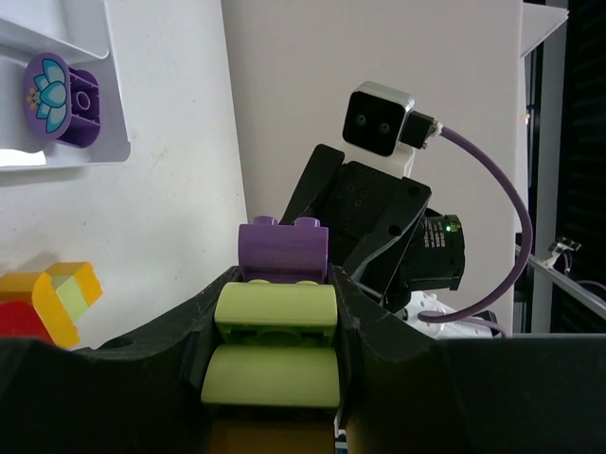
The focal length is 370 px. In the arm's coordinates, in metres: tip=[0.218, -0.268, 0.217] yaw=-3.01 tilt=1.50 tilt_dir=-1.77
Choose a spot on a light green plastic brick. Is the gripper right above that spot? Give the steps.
Light green plastic brick: pixel (275, 317)
Where the gripper would land: (290, 272)
Gap right in the picture: about -0.047 m
Gap up in the picture: about -0.024 m
Picture right, in the arm's axes = (cos(yaw), sin(yaw)) = (cos(-3.01), sin(-3.01)) = (-0.991, -0.131)
Picture up, in the arm's axes = (-sin(yaw), cos(yaw)) = (0.131, -0.991)
Move = gap right * picture right + gap up * picture up = -0.047 * (-0.991, -0.131) + (-0.024) * (0.131, -0.991) = (0.043, 0.030) m
Target = tip + move = (0.218, -0.268) + (0.043, 0.030) = (0.261, -0.238) m
Distance to move = sqrt(0.043^2 + 0.030^2) = 0.052 m
Lined up (within 0.02 m)? 0.052 >= 0.02, so no
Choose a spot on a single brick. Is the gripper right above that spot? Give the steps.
Single brick: pixel (59, 90)
Where the gripper would land: (290, 272)
Gap right in the picture: about 0.027 m (measured in the arm's xy plane; from this camera angle, the point appears left of the landing spot)
Gap up in the picture: about 0.151 m
Picture right, in the arm's axes = (cos(yaw), sin(yaw)) = (cos(-3.01), sin(-3.01)) = (-0.991, -0.131)
Picture up, in the arm's axes = (-sin(yaw), cos(yaw)) = (0.131, -0.991)
Move = gap right * picture right + gap up * picture up = 0.027 * (-0.991, -0.131) + 0.151 * (0.131, -0.991) = (-0.007, -0.153) m
Target = tip + move = (0.218, -0.268) + (-0.007, -0.153) = (0.211, -0.421) m
Distance to move = sqrt((-0.007)^2 + (-0.153)^2) = 0.153 m
Lined up (within 0.02 m)? 0.153 >= 0.02, so no
